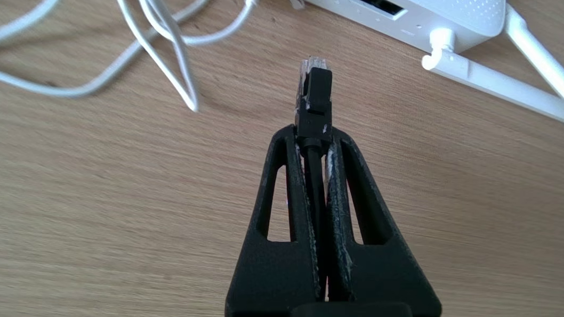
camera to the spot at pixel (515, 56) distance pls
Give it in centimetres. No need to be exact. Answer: About 25 centimetres
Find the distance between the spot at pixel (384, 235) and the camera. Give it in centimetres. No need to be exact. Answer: About 8 centimetres
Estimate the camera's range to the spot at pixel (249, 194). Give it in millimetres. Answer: About 165 millimetres
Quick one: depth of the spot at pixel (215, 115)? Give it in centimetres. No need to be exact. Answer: About 16 centimetres
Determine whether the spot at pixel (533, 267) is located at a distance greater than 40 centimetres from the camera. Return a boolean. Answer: False
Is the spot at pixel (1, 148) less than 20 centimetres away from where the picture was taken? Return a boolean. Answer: True
